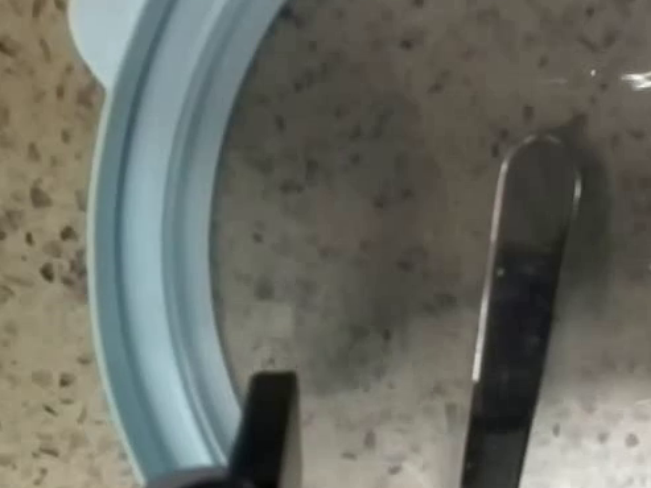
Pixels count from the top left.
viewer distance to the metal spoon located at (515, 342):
172 millimeters
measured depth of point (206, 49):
166 millimeters
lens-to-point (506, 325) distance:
172 millimeters
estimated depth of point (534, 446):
173 millimeters
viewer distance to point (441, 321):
174 millimeters
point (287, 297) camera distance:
177 millimeters
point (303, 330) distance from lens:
177 millimeters
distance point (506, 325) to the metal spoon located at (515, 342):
4 millimeters
